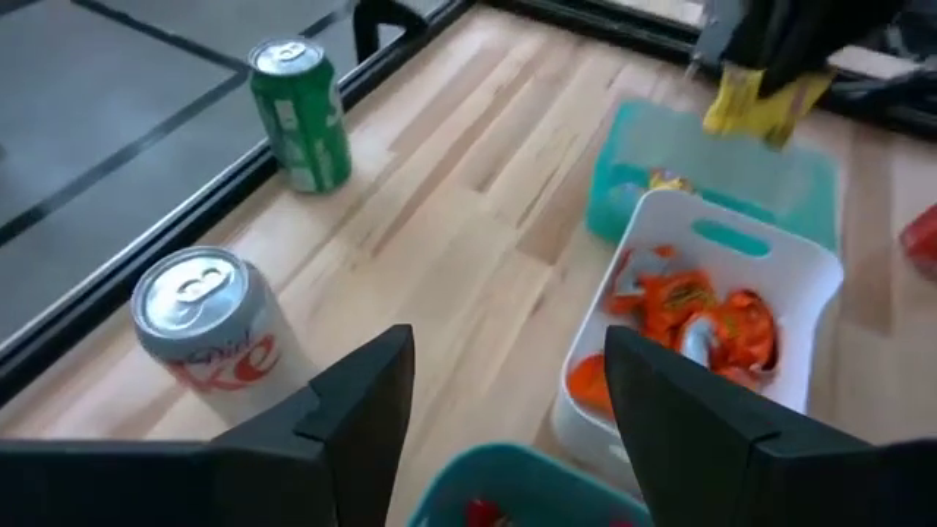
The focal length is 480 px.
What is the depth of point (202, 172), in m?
1.651
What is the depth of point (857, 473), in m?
0.047
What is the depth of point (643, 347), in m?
0.092
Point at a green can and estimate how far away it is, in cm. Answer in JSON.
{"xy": [295, 88], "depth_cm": 34.6}
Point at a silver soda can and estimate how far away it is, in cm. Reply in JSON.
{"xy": [210, 321], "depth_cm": 22.2}
